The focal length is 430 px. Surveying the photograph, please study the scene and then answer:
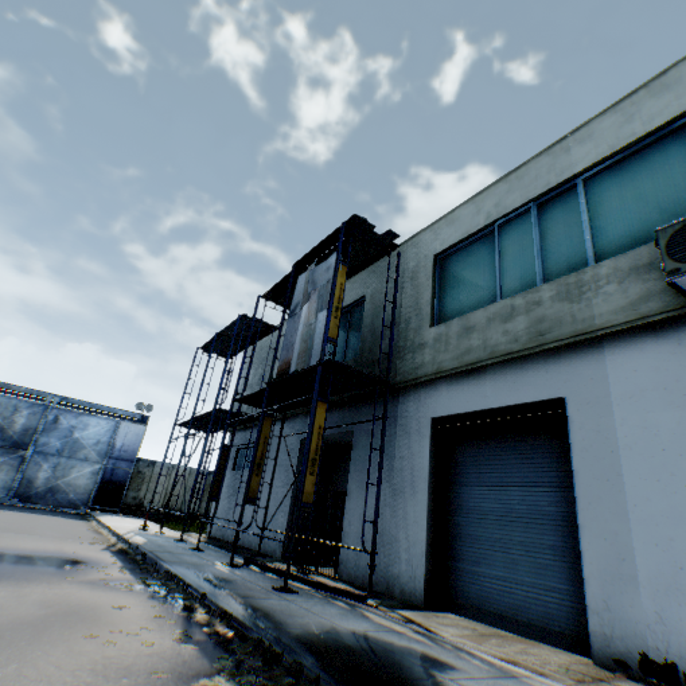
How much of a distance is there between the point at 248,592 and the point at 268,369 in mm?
13868

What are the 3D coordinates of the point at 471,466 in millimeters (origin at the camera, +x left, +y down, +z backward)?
(-2854, 2693, -9903)

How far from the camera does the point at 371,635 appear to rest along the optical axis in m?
6.20

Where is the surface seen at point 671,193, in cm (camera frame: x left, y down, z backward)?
(-585, -270, -759)

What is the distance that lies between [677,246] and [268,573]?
1067cm

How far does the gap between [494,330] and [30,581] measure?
32.0ft

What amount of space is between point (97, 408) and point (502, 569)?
89.9 ft

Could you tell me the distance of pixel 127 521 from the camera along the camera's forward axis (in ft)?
72.1

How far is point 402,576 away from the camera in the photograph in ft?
33.5

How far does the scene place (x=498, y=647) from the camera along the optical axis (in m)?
6.72

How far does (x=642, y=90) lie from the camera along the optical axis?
8.40m

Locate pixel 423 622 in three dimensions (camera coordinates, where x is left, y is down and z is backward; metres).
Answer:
(-1.36, 4.72, -7.77)

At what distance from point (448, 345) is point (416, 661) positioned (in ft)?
22.9

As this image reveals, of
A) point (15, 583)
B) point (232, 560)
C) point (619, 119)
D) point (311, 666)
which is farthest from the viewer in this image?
point (232, 560)

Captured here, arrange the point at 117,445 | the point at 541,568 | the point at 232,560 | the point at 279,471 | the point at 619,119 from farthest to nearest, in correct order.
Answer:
the point at 117,445, the point at 279,471, the point at 232,560, the point at 619,119, the point at 541,568

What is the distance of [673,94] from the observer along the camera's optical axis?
309 inches

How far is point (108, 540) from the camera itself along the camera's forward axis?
573 inches

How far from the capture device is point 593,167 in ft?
29.5

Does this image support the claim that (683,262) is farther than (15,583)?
No

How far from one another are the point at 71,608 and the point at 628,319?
946 cm

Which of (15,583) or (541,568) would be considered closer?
(15,583)

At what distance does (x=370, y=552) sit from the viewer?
995 cm

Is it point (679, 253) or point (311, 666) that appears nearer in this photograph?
point (311, 666)
